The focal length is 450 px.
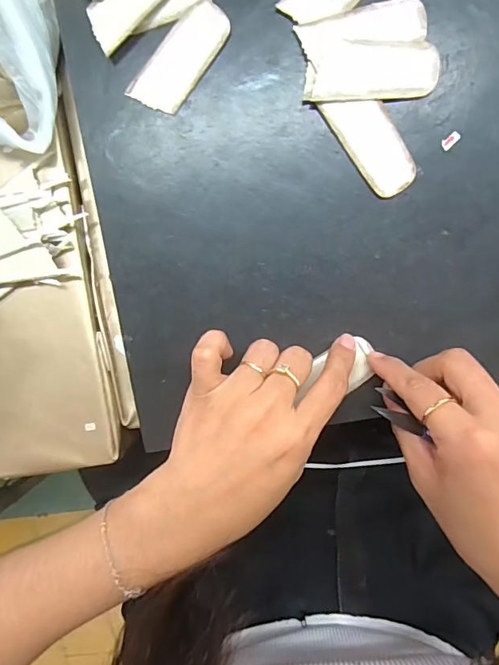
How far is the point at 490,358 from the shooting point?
11.01 inches

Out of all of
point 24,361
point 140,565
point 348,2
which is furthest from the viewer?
point 24,361

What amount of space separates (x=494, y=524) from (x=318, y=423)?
9.5 centimetres

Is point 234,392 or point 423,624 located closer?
point 234,392

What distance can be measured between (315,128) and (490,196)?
0.372ft

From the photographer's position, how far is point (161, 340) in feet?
0.976

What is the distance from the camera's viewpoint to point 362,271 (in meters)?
0.283

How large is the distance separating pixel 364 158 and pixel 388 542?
0.284m

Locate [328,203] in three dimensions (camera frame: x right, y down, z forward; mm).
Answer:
(49, -80, 278)

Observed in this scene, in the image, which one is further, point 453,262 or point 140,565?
point 453,262

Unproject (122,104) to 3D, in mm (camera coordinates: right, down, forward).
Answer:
(-80, -144, 281)

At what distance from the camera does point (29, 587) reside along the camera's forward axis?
9.44 inches

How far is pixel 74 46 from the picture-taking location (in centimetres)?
27.8

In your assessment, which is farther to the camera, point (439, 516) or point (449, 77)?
point (449, 77)

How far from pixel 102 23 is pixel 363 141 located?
175mm

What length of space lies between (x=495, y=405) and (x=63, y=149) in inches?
12.43

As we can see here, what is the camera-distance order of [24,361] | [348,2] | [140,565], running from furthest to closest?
[24,361]
[348,2]
[140,565]

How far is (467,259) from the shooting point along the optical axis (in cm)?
27.6

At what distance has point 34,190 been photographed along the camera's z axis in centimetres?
30.3

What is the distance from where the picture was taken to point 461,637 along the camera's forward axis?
32.7 centimetres

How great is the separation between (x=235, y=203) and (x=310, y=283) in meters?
0.069

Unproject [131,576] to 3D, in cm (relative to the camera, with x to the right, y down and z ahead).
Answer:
(-6.3, 13.0, 23.6)

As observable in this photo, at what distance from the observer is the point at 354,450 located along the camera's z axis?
379 millimetres
